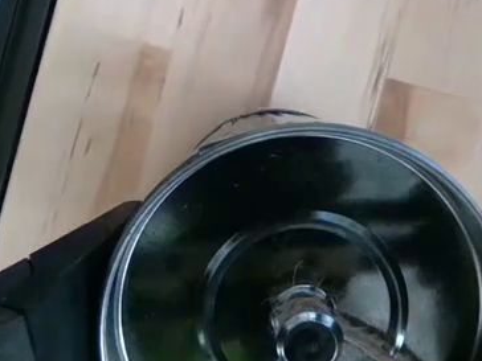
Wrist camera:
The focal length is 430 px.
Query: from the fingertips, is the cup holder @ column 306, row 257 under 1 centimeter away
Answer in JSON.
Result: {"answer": false}
